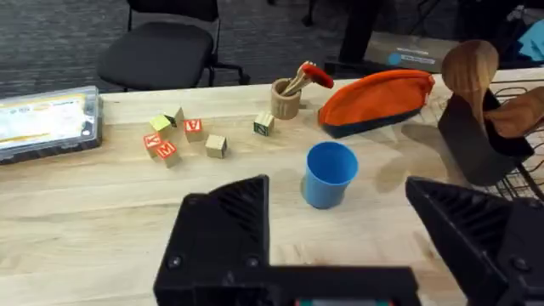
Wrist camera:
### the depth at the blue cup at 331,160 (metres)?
That's 0.495 metres.

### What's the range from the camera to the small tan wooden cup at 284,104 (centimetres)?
Looks like 59.5 centimetres.

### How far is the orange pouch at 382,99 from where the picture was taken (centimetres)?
Somewhere near 58.6 centimetres.

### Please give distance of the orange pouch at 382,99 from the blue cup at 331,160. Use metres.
About 0.186 metres, straight-line.

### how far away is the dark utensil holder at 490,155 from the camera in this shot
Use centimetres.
The camera is 45.9 centimetres from the dark utensil holder at 490,155.

